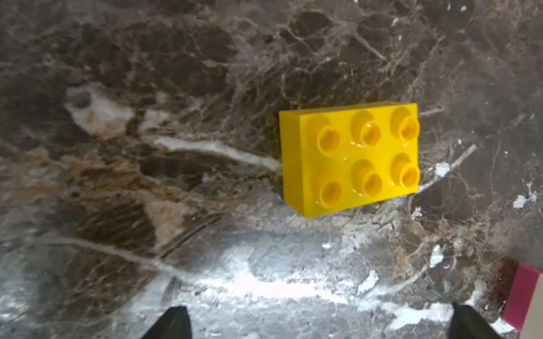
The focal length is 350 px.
Of point 403,273 and the yellow brick at 351,158, which one is farther from the camera?
1. the yellow brick at 351,158 2. point 403,273
2. point 403,273
depth of the pink brick at 520,297
1. 124 millimeters 2. 179 millimeters 3. 86 millimeters 4. 60 millimeters
2. 179 millimeters
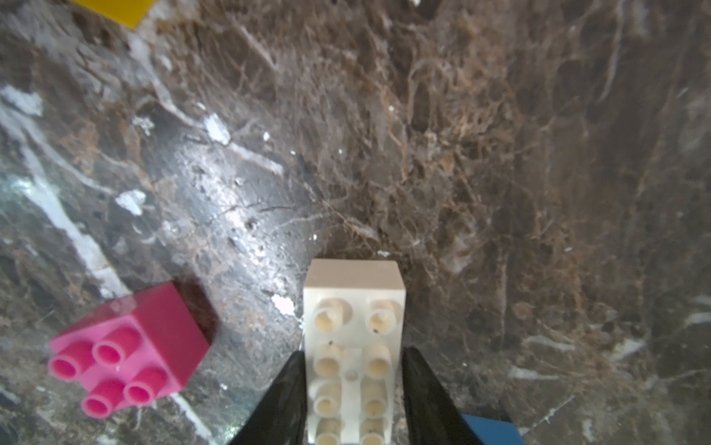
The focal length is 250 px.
Of point 222,337 and the pink brick at 126,349, which one is farther from the camera?
1. the pink brick at 126,349 2. point 222,337
2. point 222,337
depth of the oblong white brick at 354,308
1. 78 millimeters 2. 236 millimeters 3. 135 millimeters 4. 45 millimeters
1. 78 millimeters
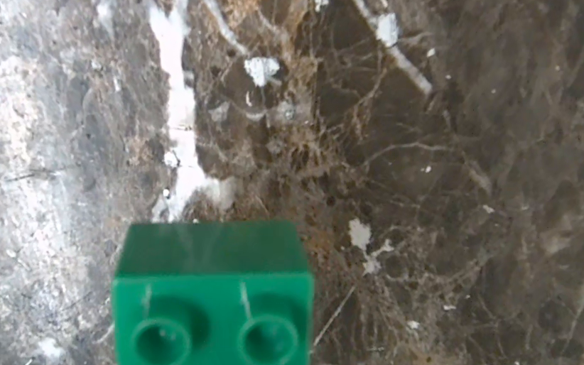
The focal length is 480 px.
Of the green oblong brick at 212,320 and point 438,43, which one is farther from the camera?
1. the green oblong brick at 212,320 2. point 438,43
2. point 438,43
depth of point 57,263
1. 101 millimeters 2. 154 millimeters
2. 154 millimeters
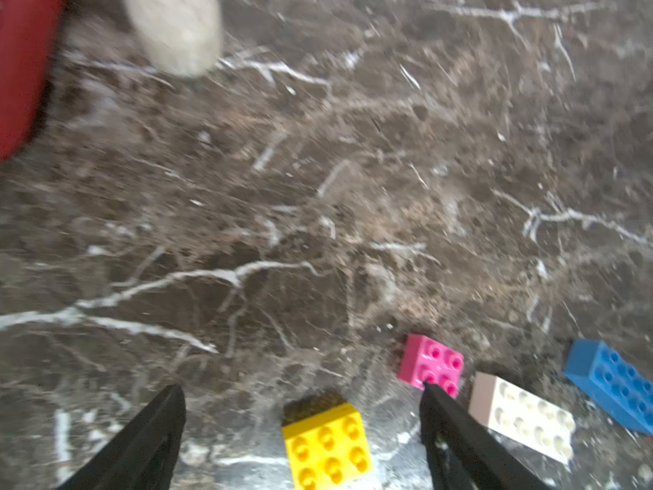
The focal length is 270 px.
Of the yellow brick at 327,445 and point 450,18, which one is farther from the camera?
1. the yellow brick at 327,445 2. point 450,18
2. point 450,18
depth of point 36,461
1. 78 millimeters 2. 137 millimeters
2. 137 millimeters
